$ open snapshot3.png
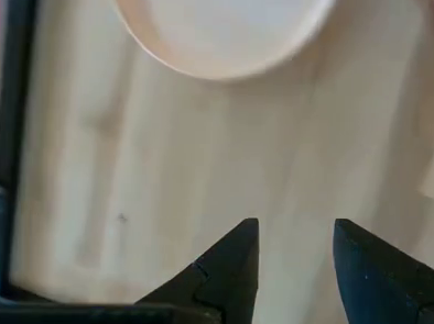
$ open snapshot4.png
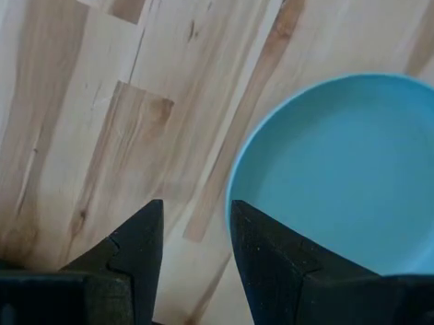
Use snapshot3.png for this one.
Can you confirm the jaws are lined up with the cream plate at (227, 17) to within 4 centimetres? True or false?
false
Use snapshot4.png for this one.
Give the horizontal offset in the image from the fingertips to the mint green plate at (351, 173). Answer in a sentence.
The left-right offset of the mint green plate at (351, 173) with respect to the end effector is 12.7 centimetres right.
